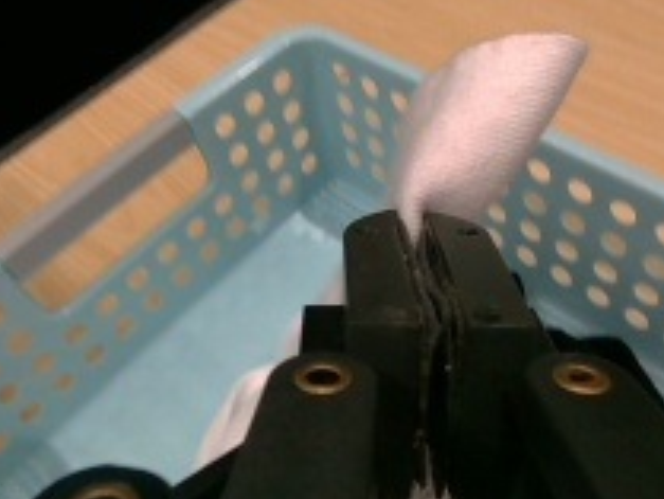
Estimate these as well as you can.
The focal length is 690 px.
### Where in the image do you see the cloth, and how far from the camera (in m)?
column 481, row 131, 0.108 metres

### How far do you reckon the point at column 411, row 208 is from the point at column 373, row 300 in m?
0.038 metres

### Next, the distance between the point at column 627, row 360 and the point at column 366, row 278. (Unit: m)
0.174 metres

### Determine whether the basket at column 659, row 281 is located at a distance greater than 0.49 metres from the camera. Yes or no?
no

